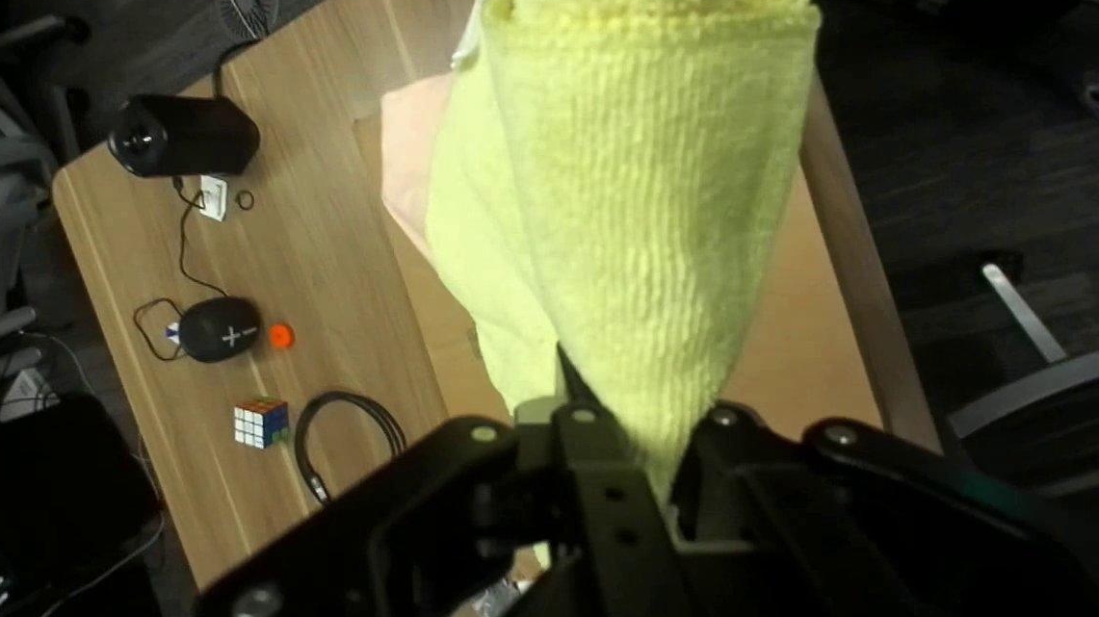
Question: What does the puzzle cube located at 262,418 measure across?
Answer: Something like 0.08 meters.

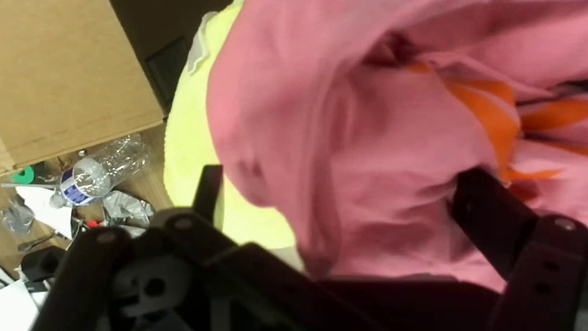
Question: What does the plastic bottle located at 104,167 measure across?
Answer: Something like 0.06 meters.

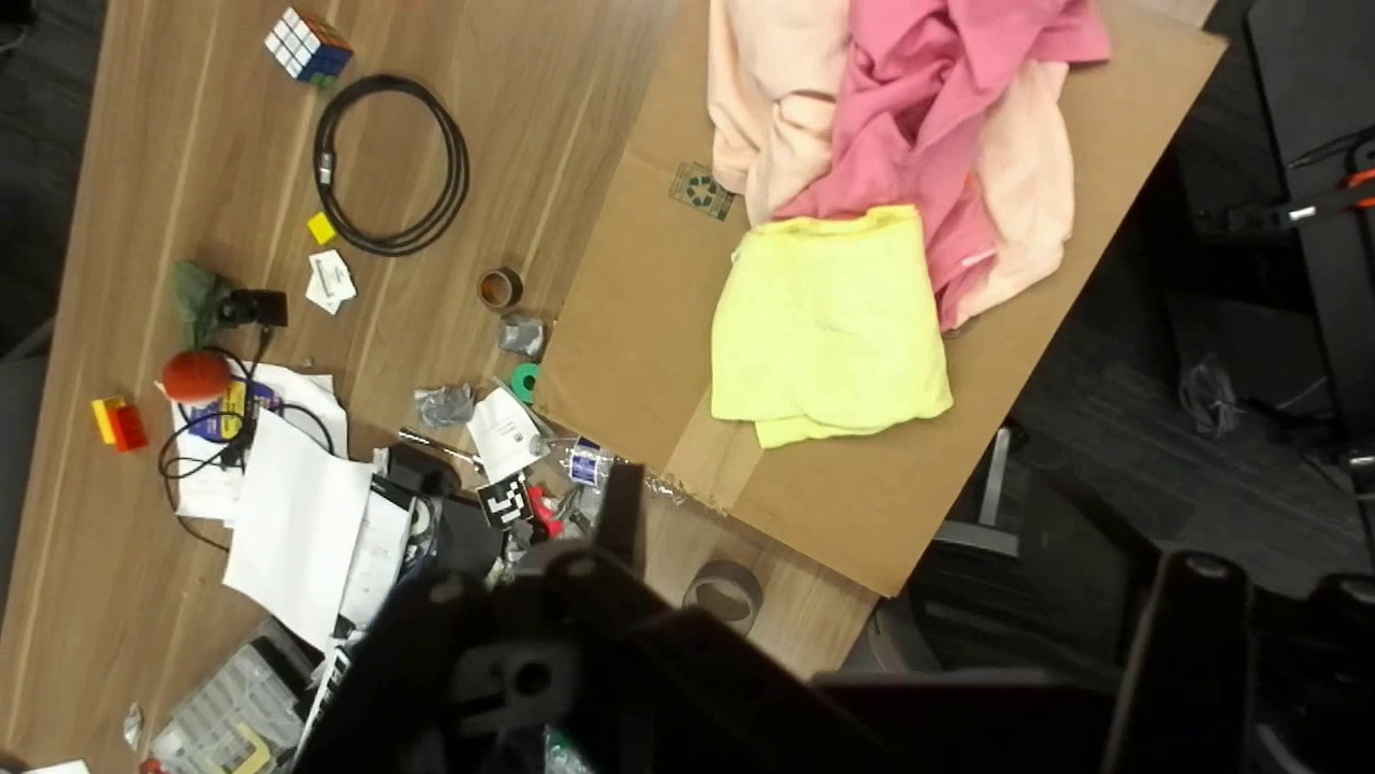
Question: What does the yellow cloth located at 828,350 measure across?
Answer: Something like 0.17 meters.

